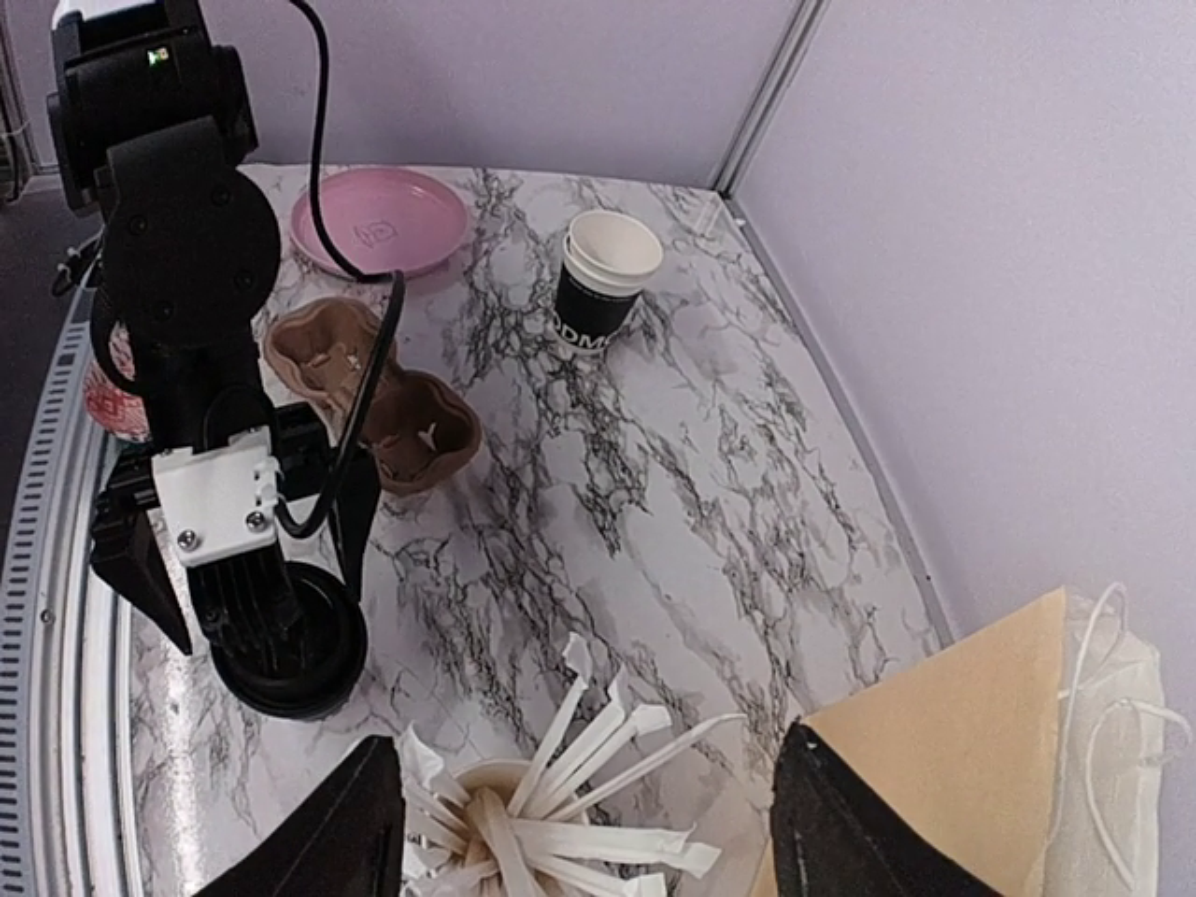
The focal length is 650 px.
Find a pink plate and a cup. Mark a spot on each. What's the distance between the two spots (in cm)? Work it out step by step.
Pink plate: pixel (393, 219), depth ≈ 67.8 cm
Cup: pixel (612, 253), depth ≈ 57.9 cm
Offset across the image ≈ 25.3 cm
Depth offset = 67.8 − 57.9 = 9.9 cm
Straight-line distance = √(offset across the image² + depth offset²) = √(25.3² + 9.9²) = 27.2 cm
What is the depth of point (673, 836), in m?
0.216
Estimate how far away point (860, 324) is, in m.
0.708
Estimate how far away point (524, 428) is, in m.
0.570
